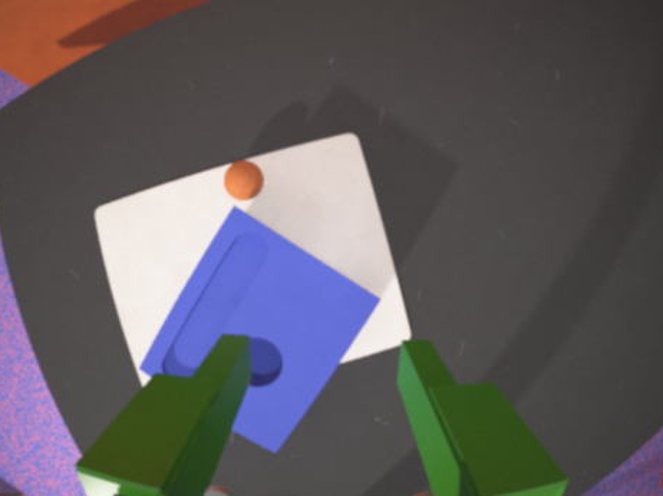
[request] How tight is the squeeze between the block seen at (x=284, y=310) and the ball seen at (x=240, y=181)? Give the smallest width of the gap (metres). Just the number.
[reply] 0.009
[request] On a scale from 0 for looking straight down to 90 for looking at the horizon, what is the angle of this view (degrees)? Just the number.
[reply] 5
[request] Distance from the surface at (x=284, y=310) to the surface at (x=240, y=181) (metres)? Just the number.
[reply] 0.125
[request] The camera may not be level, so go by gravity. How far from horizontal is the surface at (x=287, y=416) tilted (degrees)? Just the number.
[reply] 0
